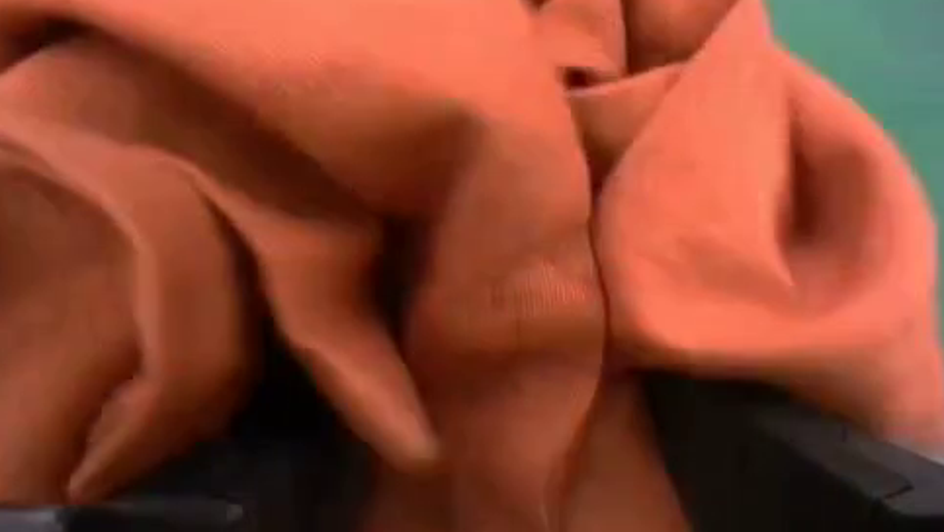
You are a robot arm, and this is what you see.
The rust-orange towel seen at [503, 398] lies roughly 26 mm from the fingertips.
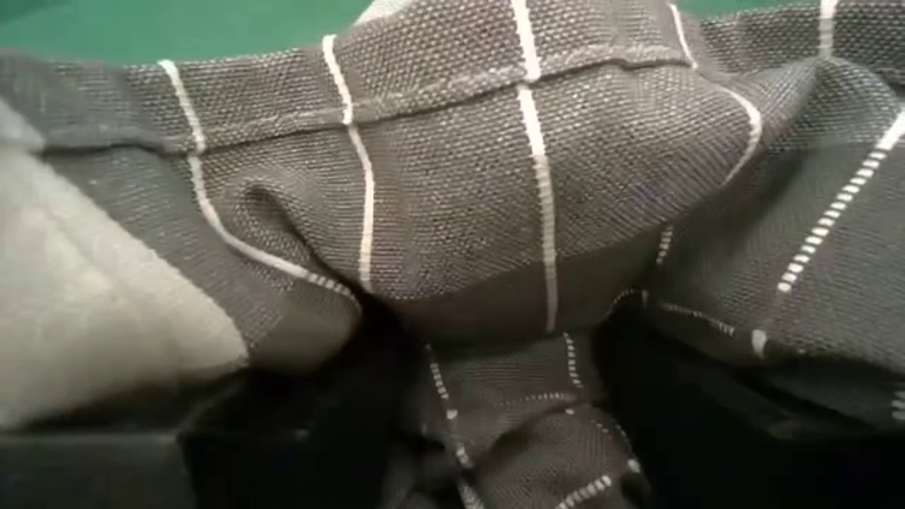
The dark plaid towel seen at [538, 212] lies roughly 49 mm from the fingertips.
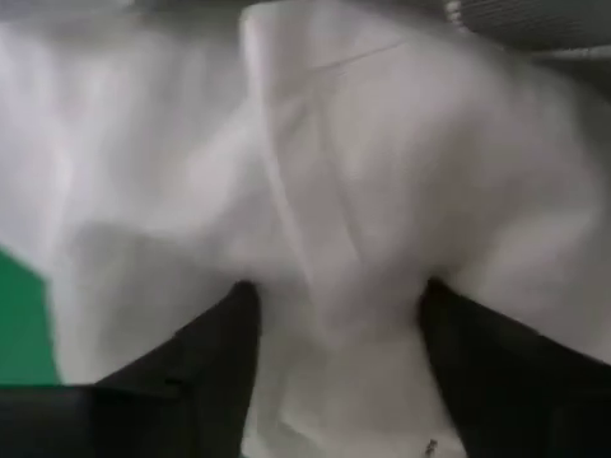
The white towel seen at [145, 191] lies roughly 57 mm from the fingertips.
